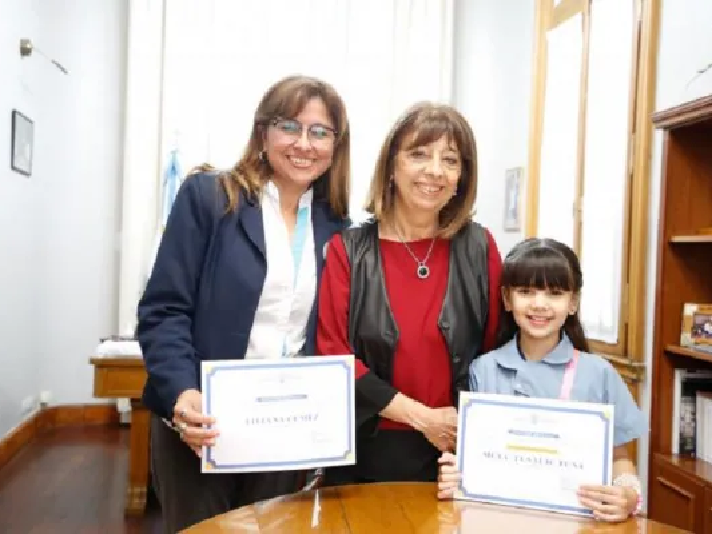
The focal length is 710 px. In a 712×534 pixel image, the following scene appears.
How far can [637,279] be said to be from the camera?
321 centimetres

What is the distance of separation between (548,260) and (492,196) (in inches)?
146

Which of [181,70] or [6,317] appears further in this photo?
[181,70]

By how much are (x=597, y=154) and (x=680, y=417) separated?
165 cm

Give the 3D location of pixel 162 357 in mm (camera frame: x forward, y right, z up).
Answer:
(1476, -400, -186)

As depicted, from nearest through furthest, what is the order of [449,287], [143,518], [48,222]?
[449,287] → [143,518] → [48,222]

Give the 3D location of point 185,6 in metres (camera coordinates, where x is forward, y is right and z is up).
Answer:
(5.13, -1.23, 1.87)

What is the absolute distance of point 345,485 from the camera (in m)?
1.47

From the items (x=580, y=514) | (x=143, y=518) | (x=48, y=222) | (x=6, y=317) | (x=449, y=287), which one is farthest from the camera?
(x=48, y=222)

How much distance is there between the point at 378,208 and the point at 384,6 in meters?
4.21

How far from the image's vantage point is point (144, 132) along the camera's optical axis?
5.10 m

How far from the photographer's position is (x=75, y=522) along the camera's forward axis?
3.22 metres

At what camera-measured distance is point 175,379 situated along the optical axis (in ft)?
4.76

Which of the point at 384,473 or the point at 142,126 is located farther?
the point at 142,126

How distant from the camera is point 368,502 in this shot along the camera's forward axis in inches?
53.0

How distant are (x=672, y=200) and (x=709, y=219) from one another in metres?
0.16

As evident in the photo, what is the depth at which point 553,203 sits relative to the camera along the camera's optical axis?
4.22 meters

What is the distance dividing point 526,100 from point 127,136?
2.78 m

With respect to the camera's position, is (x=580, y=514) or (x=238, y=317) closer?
(x=580, y=514)

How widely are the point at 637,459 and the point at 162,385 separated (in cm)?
233

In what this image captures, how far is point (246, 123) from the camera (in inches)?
206

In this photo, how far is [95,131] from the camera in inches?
204

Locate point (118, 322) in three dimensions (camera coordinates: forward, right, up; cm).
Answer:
(516, -172, -40)
